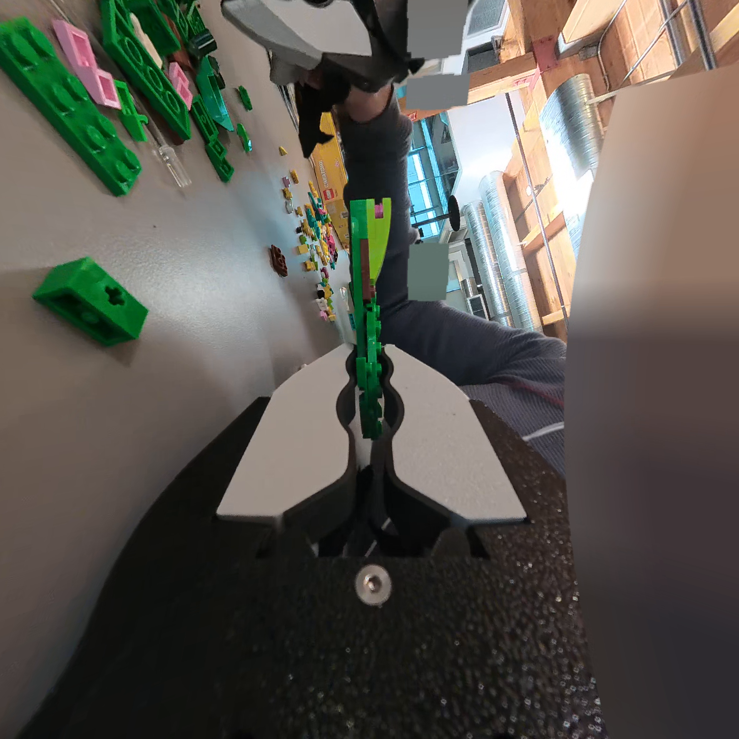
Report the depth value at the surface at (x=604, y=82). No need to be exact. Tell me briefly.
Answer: The surface at (x=604, y=82) sits 121 in from the camera.
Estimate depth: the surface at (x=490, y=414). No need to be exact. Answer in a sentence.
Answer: Along the camera's viewing axis, the surface at (x=490, y=414) is 4 in out.
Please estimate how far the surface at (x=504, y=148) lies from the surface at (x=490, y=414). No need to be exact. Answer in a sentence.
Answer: The distance separating the surface at (x=504, y=148) and the surface at (x=490, y=414) is roughly 230 in.
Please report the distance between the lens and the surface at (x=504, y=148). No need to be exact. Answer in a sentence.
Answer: The picture puts the surface at (x=504, y=148) at a depth of 179 in.
